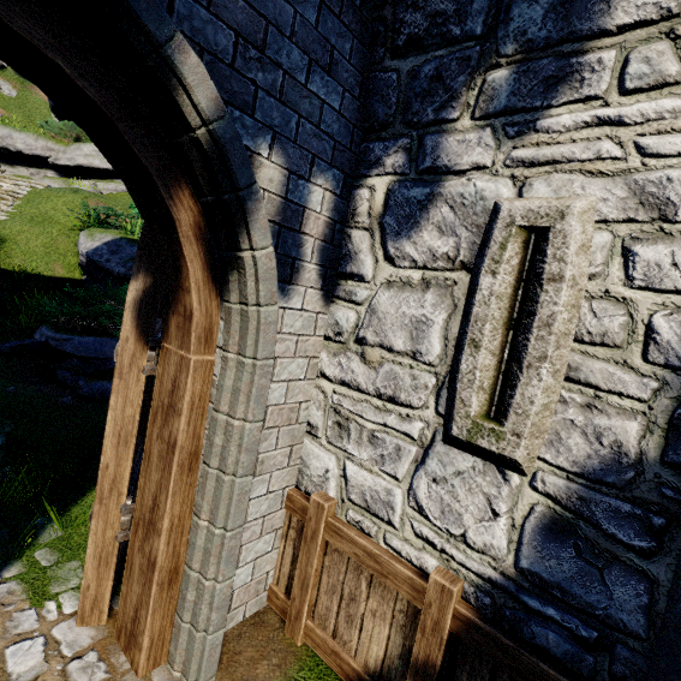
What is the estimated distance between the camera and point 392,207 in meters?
2.82

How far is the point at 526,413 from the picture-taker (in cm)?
219

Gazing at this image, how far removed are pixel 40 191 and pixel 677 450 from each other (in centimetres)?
1759

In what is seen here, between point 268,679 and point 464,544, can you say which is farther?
point 268,679

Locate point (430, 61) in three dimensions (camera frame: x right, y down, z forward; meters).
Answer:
(0.62, -1.93, 2.61)

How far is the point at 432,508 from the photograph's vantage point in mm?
2561

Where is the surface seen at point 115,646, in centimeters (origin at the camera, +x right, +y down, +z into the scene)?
(-159, 215, 273)

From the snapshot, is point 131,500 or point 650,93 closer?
point 650,93

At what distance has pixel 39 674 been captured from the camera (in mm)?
2448

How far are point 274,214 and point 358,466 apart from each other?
192cm

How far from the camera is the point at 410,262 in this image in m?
2.72

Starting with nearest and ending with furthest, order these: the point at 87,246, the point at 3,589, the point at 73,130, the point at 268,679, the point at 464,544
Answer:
the point at 464,544, the point at 268,679, the point at 3,589, the point at 87,246, the point at 73,130

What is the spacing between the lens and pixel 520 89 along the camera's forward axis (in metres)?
2.29

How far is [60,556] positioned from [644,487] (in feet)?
14.3

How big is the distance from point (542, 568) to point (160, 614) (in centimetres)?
239

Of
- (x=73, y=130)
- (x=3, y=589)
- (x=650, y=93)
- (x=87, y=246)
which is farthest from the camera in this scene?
(x=73, y=130)

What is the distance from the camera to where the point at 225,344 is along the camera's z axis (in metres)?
2.40

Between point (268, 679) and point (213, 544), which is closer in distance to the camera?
point (213, 544)

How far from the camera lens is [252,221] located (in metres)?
2.07

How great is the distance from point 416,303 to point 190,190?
5.23 ft

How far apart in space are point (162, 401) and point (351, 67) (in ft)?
8.96

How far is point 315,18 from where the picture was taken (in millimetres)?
2408

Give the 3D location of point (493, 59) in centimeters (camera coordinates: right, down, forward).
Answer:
(94, -175, 236)
